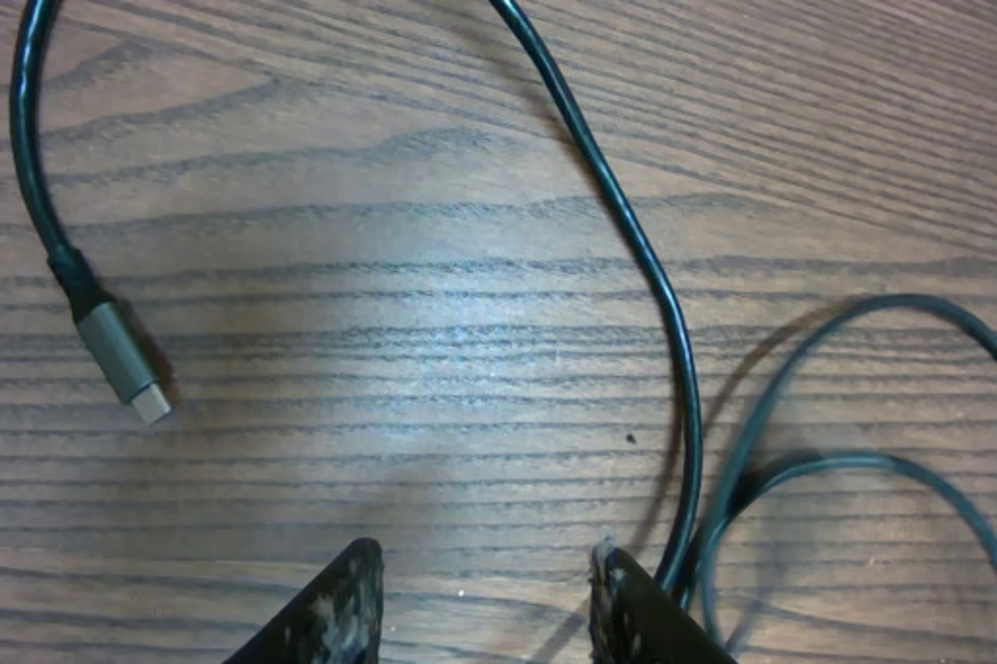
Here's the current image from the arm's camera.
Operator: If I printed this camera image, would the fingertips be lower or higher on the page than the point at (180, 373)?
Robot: Lower.
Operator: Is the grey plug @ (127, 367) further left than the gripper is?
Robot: Yep.
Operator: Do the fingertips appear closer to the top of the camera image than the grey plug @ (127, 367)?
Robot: Nope.
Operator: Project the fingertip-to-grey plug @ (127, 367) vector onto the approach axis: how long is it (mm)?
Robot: 53 mm.
